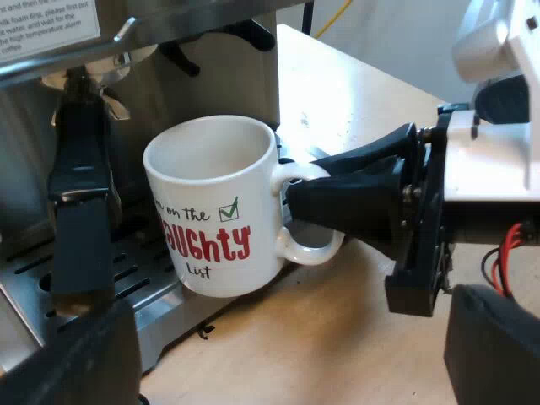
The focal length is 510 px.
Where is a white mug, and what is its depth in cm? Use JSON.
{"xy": [211, 202], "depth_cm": 28.1}
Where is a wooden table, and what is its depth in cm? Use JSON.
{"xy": [354, 337], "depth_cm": 40.0}
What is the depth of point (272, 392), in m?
0.36
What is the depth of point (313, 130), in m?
0.62
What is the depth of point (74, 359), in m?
0.09
